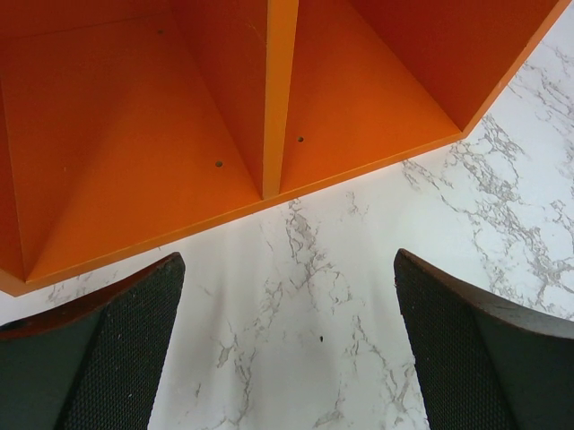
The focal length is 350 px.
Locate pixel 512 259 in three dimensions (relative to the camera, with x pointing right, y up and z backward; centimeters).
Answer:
(15.5, -3.0, -24.5)

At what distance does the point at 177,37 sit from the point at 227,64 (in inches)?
5.75

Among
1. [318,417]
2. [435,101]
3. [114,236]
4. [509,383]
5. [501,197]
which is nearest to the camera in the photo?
[509,383]

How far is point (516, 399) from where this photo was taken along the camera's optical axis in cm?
7.0

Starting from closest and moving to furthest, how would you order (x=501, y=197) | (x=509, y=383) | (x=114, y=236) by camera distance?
(x=509, y=383) → (x=114, y=236) → (x=501, y=197)

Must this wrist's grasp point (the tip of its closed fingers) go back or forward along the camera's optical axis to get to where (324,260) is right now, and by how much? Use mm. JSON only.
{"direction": "forward", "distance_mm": 85}

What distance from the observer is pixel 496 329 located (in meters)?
0.08

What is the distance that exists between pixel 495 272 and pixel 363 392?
124 mm

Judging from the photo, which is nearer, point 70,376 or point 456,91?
point 70,376

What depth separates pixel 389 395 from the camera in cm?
19.6

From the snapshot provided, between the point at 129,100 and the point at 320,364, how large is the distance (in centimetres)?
23.7

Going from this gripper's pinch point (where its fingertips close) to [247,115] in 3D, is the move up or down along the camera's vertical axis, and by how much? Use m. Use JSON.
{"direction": "up", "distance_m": 0.076}

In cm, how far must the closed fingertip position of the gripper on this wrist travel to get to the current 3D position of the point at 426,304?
5.8

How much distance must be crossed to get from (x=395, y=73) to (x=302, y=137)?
0.12 m

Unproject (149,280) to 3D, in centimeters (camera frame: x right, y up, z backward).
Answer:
(-4.7, -2.1, -11.4)

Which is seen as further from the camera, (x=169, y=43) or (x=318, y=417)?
(x=169, y=43)

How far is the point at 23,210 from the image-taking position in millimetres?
221

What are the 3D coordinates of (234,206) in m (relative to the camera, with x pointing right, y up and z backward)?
(-0.039, 0.007, -0.236)

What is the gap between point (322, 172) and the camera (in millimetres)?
256

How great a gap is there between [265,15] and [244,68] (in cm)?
4.7

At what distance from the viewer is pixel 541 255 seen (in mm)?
248

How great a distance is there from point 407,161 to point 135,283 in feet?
0.76

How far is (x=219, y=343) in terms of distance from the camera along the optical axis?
20.3cm

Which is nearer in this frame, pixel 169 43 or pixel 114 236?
pixel 114 236

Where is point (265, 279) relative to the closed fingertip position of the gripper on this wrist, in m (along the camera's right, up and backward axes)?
(-0.015, -0.022, -0.075)

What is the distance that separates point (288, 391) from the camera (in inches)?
7.62

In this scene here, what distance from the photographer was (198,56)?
0.911ft
